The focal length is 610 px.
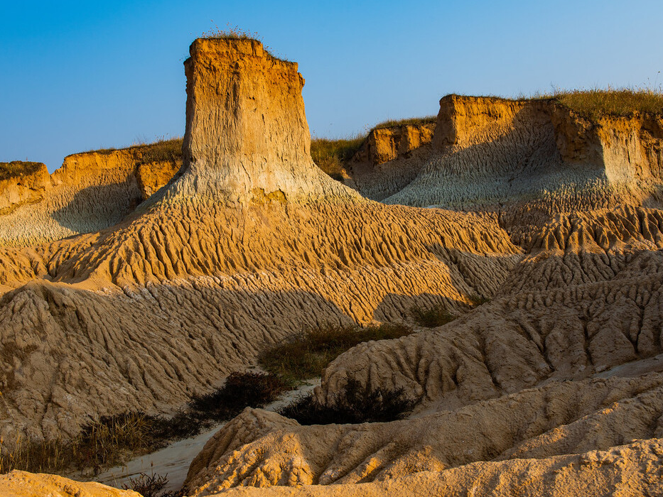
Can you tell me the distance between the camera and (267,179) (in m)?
16.6

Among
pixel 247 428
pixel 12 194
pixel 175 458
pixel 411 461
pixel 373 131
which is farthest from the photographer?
pixel 373 131

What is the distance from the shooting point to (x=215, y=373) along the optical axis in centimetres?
1102

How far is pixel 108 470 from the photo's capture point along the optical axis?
296 inches

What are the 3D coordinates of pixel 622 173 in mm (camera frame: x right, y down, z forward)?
(10263, -2638, 21487)

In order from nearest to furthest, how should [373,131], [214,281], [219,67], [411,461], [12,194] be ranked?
[411,461] < [214,281] < [219,67] < [12,194] < [373,131]

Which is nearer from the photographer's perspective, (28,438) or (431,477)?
(431,477)

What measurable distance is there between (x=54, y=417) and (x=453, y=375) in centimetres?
549

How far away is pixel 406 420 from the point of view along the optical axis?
564 cm

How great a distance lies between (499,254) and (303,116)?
7.38m

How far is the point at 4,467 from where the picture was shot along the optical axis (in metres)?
7.17

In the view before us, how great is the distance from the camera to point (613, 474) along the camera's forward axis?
3401 mm

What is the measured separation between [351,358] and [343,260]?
7274mm

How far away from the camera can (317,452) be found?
18.0 feet

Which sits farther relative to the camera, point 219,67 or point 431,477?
point 219,67

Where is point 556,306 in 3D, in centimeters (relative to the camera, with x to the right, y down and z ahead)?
(357, 92, 965)

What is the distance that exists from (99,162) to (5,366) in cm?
1898

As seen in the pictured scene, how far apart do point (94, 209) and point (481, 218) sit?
49.3 ft

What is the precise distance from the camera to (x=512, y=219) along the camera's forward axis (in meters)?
21.2

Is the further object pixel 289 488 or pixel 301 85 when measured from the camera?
pixel 301 85

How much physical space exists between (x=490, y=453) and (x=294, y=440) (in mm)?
1793

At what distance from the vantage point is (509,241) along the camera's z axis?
65.3 ft

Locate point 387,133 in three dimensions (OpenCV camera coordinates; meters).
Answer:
(2.72, -5.58, 29.74)
